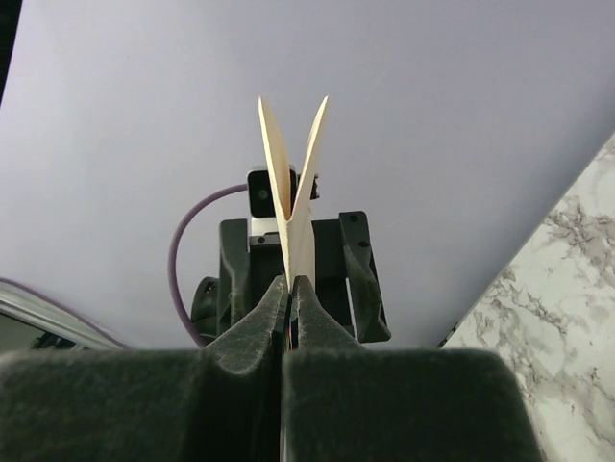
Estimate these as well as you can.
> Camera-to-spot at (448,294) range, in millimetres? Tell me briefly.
The spot at (448,294) lies at roughly 754mm from the camera.
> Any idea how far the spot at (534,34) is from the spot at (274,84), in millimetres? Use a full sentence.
Taking depth into account, the spot at (534,34) and the spot at (274,84) are 419mm apart.
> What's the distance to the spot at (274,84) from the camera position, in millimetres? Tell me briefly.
The depth of the spot at (274,84) is 612mm.
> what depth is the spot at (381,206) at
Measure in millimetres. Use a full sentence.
The z-distance from the camera to the spot at (381,206) is 689mm.
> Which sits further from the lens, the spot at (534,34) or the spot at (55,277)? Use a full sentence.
Of the spot at (55,277) and the spot at (534,34), the camera is farther from the spot at (55,277).
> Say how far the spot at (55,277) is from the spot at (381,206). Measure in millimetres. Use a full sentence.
The actual distance between the spot at (55,277) and the spot at (381,206) is close to 657mm.
